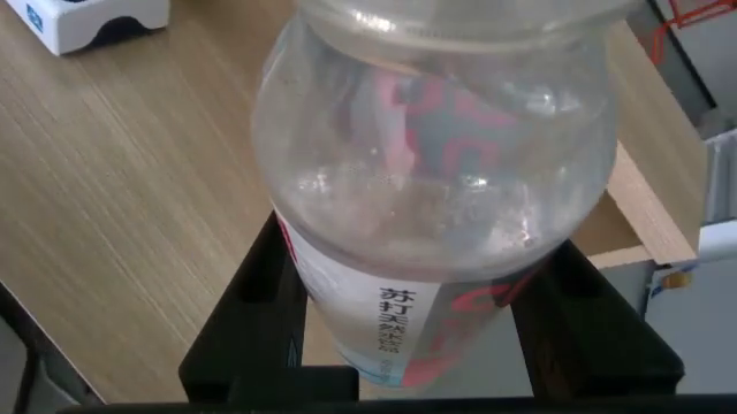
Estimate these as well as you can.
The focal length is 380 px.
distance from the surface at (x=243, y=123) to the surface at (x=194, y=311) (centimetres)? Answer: They're about 20.3cm apart.
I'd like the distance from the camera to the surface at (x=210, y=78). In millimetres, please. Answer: Approximately 409mm.
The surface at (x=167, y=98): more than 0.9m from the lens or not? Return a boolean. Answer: false
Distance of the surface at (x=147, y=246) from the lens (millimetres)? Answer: 324mm from the camera.
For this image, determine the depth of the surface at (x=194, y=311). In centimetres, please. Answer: 32.8cm.
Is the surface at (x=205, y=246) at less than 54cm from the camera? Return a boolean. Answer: true
